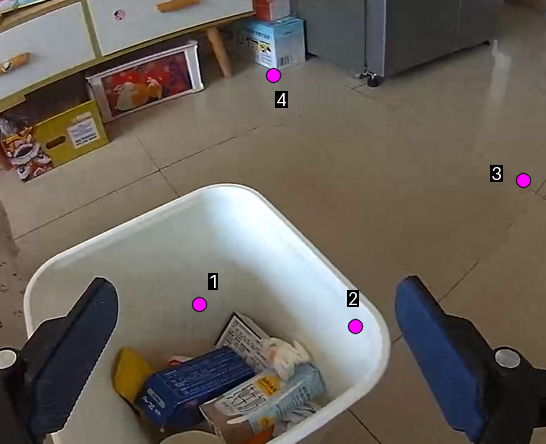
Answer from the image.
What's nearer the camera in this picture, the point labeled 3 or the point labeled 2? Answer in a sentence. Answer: Comparing the point labeled 3 with the point labeled 2, the nearer to the camera is the point labeled 2.
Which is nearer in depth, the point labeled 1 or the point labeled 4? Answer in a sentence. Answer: For the point labeled 1 versus the point labeled 4, closer to the camera is the point labeled 1.
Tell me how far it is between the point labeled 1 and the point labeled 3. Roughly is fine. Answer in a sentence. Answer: The straight-line distance between the point labeled 1 and the point labeled 3 is 710 mm.
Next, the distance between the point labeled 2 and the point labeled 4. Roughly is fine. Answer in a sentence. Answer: The direct distance between the point labeled 2 and the point labeled 4 works out to 1014 mm.
